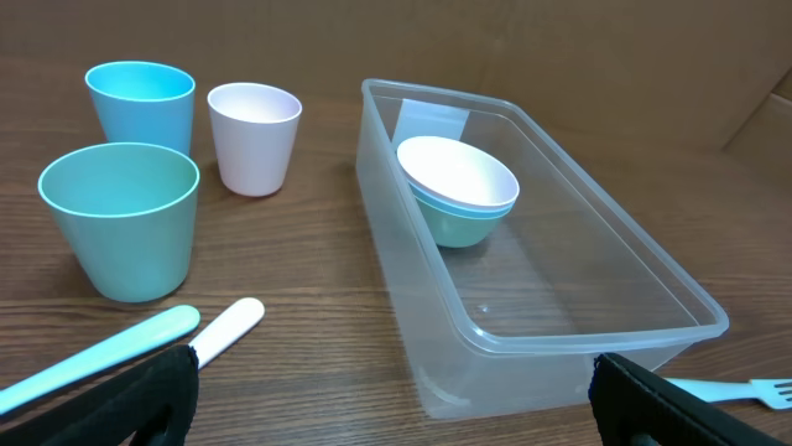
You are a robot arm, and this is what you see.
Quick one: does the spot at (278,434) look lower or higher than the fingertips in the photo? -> In the photo, the spot at (278,434) appears lower than the fingertips.
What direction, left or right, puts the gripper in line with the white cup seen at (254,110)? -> Going by the photo, left.
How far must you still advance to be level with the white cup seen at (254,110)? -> Close to 30.8 cm.
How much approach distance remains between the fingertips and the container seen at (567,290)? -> Around 22.8 cm to go.
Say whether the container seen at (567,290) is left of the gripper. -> No.
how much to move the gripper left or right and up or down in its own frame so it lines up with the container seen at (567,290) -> Move the gripper 15.3 cm to the right and 14.1 cm down.
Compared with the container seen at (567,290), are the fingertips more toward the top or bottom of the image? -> The fingertips are nearer the bottom of the image than the container seen at (567,290).
